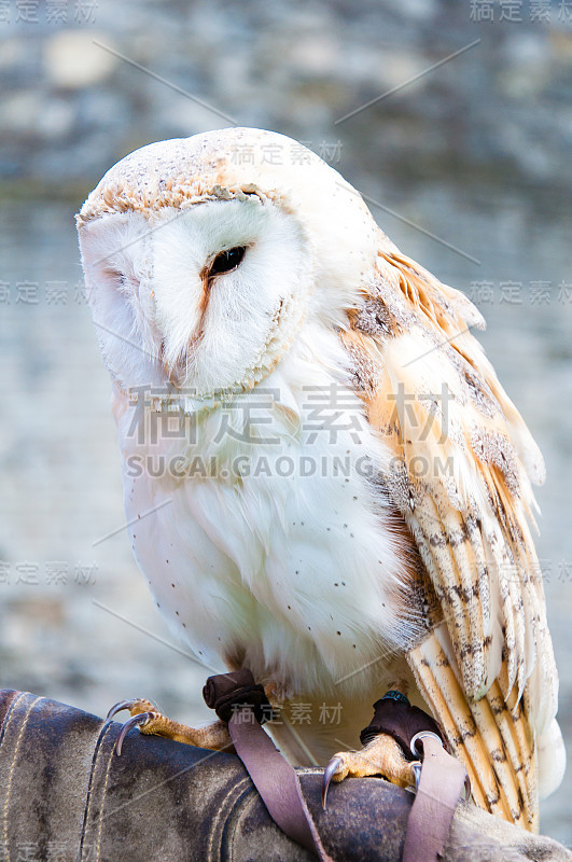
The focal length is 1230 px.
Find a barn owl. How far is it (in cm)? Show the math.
Pixel: (320, 462)
Edges: (164, 144), (530, 829)
Apparent size = √((530 − 164)² + (829 − 144)²) = 777 px
Actual size ≈ 31.8 cm
Depth = focal length × actual size ÷ apparent size = 1230 × 31.8 ÷ 777 = 50.3 cm
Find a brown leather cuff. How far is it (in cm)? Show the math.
Pixel: (399, 722)
Edges: (373, 718), (442, 734)
Apparent size = √((442 − 373)² + (734 − 718)²) = 71 px
Actual size ≈ 3.0 cm
Depth = focal length × actual size ÷ apparent size = 1230 × 3.0 ÷ 71 = 52.0 cm
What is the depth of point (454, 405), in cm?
51.8
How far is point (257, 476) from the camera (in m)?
0.493
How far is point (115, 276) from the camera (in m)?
0.499
